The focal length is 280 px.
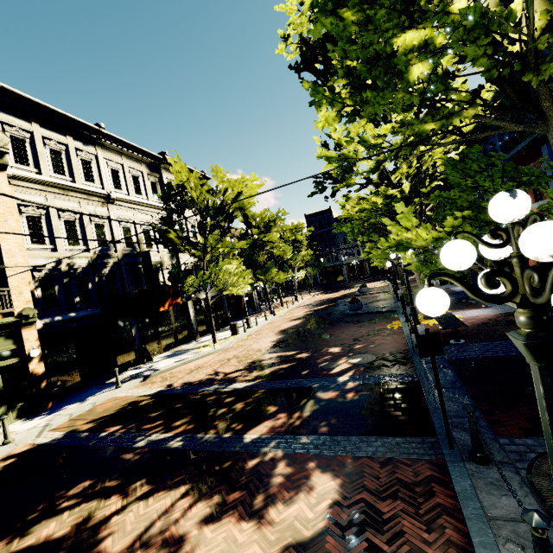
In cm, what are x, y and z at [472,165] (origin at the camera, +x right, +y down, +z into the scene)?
(323, -183, 456)

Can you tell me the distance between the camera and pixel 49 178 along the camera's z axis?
13.6m

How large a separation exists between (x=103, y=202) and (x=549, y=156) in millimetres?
20359

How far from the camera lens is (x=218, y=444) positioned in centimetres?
647

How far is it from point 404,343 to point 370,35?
10127 millimetres

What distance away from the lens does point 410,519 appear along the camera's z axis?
3709mm

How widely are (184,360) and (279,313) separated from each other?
12.5 meters

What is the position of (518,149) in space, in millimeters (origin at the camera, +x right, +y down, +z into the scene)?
(10080, -5301, 11500)

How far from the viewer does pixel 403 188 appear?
11.0 metres

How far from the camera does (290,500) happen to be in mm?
4430

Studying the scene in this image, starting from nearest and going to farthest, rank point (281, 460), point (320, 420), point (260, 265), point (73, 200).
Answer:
point (281, 460)
point (320, 420)
point (73, 200)
point (260, 265)

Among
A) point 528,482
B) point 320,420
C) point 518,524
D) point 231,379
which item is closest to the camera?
point 518,524

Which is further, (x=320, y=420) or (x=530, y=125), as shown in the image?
(x=320, y=420)

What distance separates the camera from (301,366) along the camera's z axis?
10633 mm

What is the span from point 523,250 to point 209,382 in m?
11.1

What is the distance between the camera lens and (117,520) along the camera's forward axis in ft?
15.6

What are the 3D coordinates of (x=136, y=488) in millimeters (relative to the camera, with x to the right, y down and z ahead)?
(-2793, 4220, 5500)

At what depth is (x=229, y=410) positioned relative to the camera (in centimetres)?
811

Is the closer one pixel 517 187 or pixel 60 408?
pixel 517 187

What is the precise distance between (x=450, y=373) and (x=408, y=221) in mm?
5592

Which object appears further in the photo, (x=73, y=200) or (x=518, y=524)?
(x=73, y=200)

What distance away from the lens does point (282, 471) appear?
513cm

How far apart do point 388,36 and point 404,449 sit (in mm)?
6372
